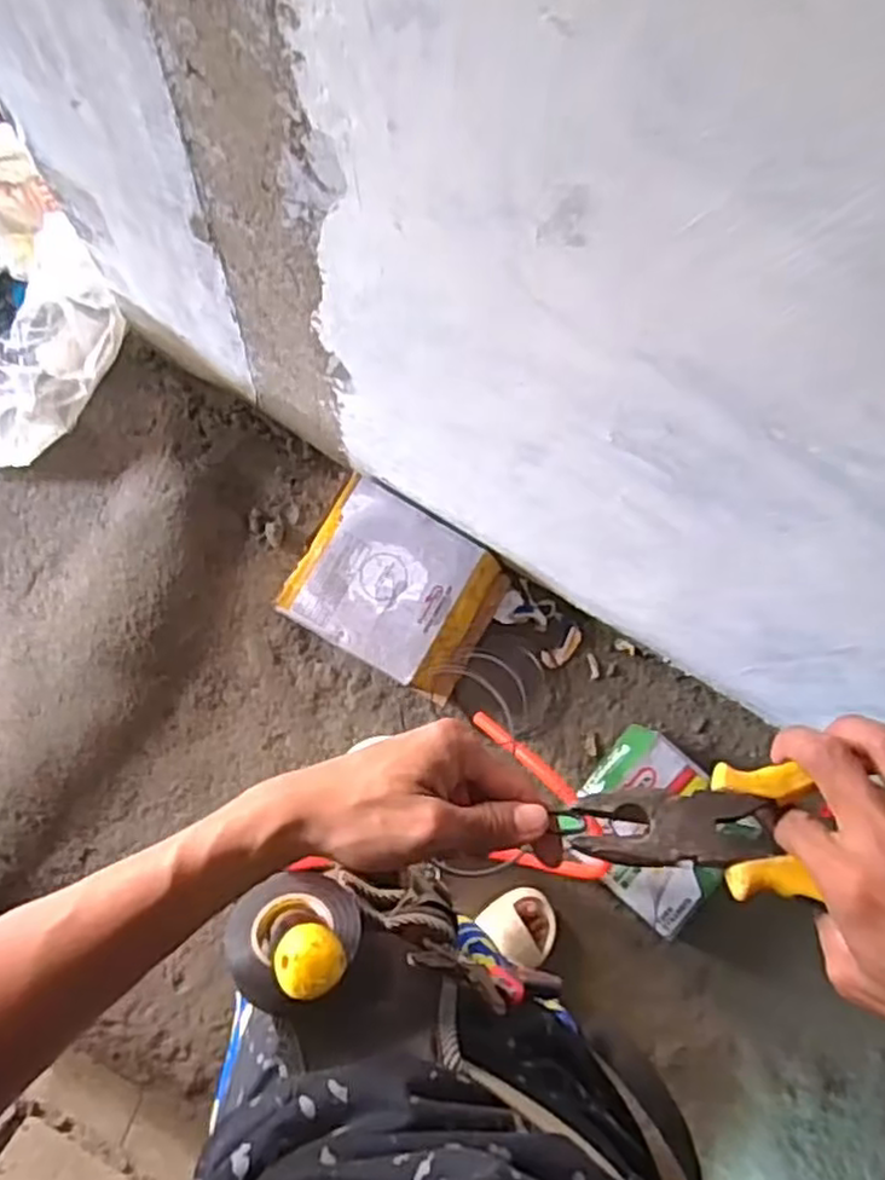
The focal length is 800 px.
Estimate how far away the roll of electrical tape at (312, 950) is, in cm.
42.8
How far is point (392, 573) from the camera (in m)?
1.301
